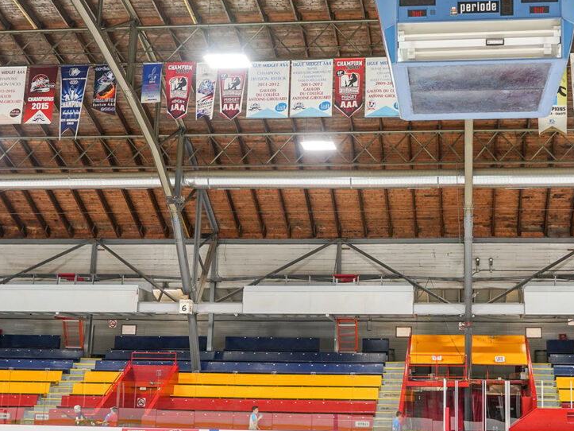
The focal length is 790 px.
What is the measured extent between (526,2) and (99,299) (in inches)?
1006

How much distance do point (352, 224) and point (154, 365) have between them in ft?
31.7

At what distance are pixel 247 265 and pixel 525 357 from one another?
12376 millimetres

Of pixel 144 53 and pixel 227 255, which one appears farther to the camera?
pixel 227 255

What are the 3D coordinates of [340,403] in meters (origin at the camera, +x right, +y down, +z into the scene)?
(1.86, 6.43, 26.92)

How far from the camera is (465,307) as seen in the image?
91.1ft

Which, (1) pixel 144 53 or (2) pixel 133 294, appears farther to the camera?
(2) pixel 133 294

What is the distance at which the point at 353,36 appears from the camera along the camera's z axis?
2403cm

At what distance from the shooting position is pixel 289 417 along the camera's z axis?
21.6 m

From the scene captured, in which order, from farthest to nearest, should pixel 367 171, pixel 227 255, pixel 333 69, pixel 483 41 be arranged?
1. pixel 227 255
2. pixel 367 171
3. pixel 333 69
4. pixel 483 41

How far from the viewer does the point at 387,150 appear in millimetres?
29295

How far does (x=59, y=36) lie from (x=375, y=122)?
10.6 m

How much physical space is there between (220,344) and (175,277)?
384cm

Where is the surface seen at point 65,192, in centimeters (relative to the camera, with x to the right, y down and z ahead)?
(-901, -92, 3393)

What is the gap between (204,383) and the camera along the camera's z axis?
98.4 ft

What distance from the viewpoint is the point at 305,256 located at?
33.3 metres

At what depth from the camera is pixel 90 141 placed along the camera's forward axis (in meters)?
30.7

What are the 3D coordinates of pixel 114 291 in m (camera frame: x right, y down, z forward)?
(-6.56, 2.94, 31.51)

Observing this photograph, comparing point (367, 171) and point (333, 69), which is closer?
point (333, 69)

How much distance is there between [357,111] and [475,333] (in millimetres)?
16554

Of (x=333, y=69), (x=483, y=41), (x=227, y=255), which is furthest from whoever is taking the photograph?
(x=227, y=255)

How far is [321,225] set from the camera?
33.4m

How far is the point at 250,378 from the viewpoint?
3019 centimetres
